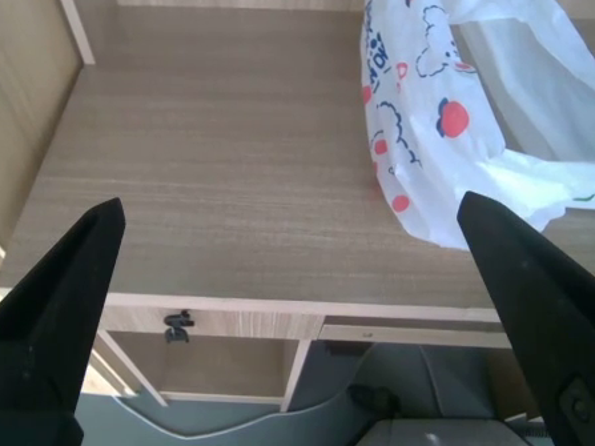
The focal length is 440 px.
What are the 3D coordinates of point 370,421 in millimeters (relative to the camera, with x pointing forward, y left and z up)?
(995, -156, -439)

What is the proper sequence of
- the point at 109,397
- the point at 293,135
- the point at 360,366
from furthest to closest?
the point at 360,366 > the point at 109,397 > the point at 293,135

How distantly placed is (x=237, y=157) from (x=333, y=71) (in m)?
0.199

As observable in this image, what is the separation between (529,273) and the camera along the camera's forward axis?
0.104 metres

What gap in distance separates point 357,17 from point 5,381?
0.694m

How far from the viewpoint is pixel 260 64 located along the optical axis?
22.87 inches

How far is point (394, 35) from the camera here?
392 mm

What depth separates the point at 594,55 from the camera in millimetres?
663

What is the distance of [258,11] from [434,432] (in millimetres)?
915

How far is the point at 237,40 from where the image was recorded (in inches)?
23.82

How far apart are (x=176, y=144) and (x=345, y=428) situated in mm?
770

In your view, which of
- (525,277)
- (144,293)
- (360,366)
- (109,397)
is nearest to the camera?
(525,277)

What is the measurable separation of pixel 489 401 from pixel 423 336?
66.0cm

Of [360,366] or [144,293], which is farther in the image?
[360,366]

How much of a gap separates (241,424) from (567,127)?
32.81 inches

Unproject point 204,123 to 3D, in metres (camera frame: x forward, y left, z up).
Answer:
(0.509, 0.112, 0.117)

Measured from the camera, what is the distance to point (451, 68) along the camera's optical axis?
1.107ft

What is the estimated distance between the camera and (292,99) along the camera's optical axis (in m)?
0.549

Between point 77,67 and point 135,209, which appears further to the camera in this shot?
point 77,67

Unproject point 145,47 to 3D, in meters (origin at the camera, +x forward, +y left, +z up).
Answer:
(0.578, 0.208, 0.238)

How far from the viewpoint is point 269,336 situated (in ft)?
1.681

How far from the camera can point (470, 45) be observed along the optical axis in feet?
1.629
